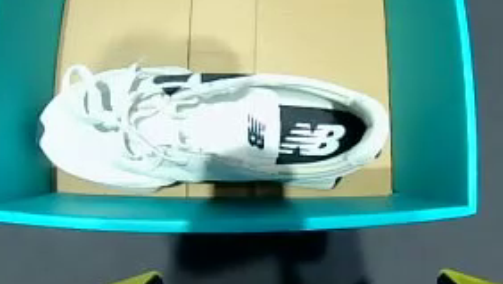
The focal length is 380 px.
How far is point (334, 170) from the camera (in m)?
0.28
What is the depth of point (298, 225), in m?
0.23
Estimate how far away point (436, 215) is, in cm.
25.6
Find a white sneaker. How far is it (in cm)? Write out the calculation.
Position in the image: (213, 127)
Endpoints: (214, 75), (214, 181)
Size in the image = 181 - 75 = 106 px
True size ~ 7.7 cm
Depth = focal length * true size / size in the image = 380 * 7.7 / 106 = 27.6 cm
